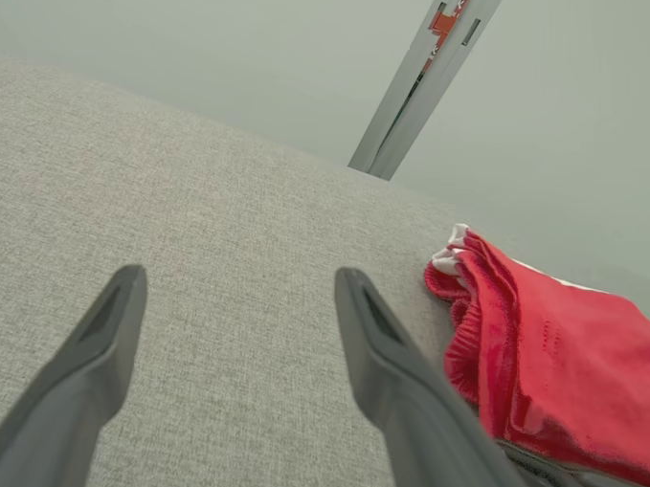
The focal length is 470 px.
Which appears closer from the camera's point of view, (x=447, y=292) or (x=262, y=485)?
(x=262, y=485)

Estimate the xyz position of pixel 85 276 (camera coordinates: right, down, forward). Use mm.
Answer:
(-111, 15, 201)

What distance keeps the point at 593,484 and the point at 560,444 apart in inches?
0.69

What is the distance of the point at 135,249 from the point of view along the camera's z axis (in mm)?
227

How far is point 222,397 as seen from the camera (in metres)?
0.187

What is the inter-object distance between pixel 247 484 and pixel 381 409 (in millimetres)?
112

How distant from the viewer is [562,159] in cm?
78.4

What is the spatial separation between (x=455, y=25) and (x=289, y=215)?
1.581 ft

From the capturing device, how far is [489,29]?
2.202 ft

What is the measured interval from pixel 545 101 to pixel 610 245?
0.300 metres

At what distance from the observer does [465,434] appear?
70mm

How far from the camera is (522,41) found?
68.3 cm

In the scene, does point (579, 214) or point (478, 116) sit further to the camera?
point (579, 214)

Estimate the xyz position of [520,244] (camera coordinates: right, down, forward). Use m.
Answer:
(0.169, 0.001, 0.455)

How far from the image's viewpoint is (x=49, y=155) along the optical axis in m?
0.259

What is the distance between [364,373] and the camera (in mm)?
86

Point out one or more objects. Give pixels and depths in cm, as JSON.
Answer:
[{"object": "garment", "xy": [579, 378], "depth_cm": 21.9}]

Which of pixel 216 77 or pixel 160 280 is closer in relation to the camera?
pixel 160 280
